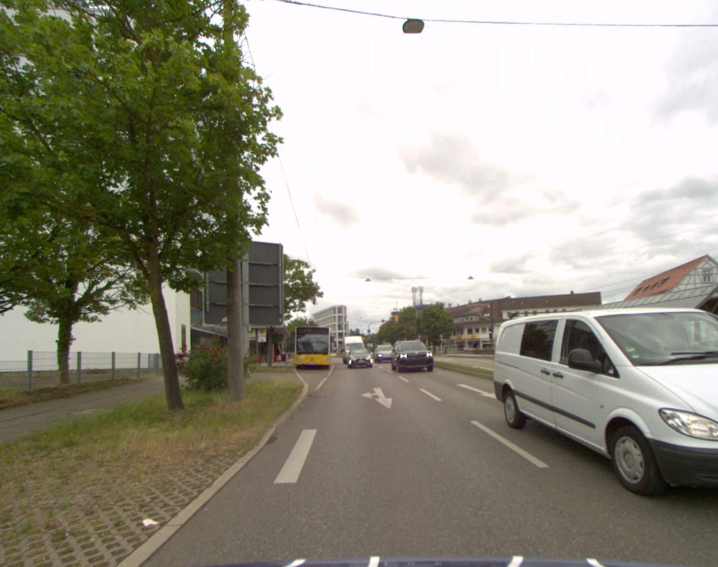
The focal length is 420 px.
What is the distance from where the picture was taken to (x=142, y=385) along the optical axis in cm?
1709

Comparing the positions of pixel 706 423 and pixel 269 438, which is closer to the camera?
pixel 706 423

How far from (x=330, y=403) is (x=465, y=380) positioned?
24.7 ft

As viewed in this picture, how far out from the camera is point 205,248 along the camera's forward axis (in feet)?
29.3

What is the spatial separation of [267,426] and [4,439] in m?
4.48

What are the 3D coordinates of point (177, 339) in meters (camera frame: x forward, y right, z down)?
(28.18, -11.85, 3.76)

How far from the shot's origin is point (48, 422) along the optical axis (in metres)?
8.95

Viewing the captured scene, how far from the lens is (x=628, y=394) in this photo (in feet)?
13.4

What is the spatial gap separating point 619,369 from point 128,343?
29.2 m

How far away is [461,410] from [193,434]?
5.89 m

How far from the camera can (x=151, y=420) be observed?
26.3 feet

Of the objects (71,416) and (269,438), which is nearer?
(269,438)

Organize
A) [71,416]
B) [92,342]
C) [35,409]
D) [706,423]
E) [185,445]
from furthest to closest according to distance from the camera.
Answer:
[92,342] → [35,409] → [71,416] → [185,445] → [706,423]

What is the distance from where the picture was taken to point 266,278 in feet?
50.9

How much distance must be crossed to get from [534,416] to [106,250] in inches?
345

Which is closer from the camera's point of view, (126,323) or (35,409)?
(35,409)

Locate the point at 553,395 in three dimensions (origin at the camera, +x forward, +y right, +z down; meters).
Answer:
(5.24, 2.54, 1.45)

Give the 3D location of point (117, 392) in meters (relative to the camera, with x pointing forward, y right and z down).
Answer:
(14.36, -8.19, 3.76)

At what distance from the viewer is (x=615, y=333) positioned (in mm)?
5082

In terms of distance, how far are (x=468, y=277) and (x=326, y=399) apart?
26581mm

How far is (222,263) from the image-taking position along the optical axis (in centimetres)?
991

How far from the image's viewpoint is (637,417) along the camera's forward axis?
381 cm

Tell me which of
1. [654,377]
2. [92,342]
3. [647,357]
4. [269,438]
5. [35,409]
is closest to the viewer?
[654,377]
